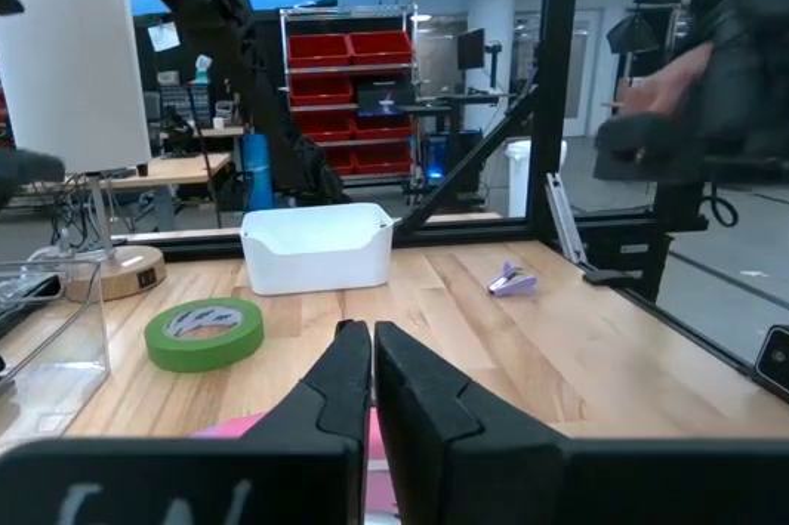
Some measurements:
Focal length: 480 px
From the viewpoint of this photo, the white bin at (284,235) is 70.3 cm away.
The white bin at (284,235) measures 18.2 cm across.
